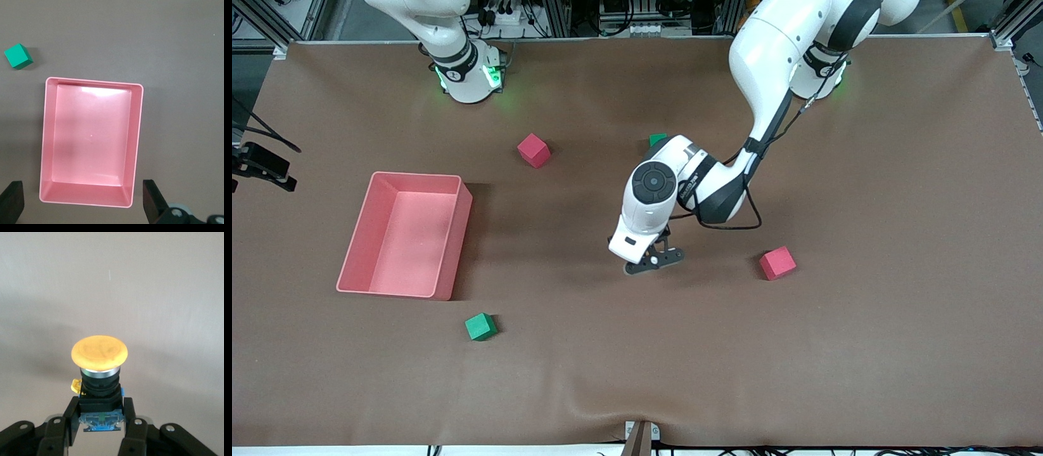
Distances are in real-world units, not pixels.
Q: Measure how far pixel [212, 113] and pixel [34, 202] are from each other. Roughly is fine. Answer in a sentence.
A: The segment joining pixel [212, 113] and pixel [34, 202] has a length of 24 inches.
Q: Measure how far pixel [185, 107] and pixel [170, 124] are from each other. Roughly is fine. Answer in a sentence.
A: The segment joining pixel [185, 107] and pixel [170, 124] has a length of 3 inches.
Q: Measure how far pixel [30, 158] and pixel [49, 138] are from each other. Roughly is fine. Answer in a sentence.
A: The segment joining pixel [30, 158] and pixel [49, 138] has a length of 4 inches.
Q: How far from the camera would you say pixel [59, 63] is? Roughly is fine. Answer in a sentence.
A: The image puts pixel [59, 63] at a depth of 23 inches.
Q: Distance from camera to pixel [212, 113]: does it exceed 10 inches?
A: yes
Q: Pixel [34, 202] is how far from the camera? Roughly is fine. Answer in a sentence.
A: The image puts pixel [34, 202] at a depth of 24 inches.
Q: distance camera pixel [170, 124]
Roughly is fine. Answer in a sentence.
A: Measured from the camera, pixel [170, 124] is 25 inches away.
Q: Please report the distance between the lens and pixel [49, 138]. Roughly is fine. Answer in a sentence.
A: From the viewpoint of this photo, pixel [49, 138] is 22 inches away.
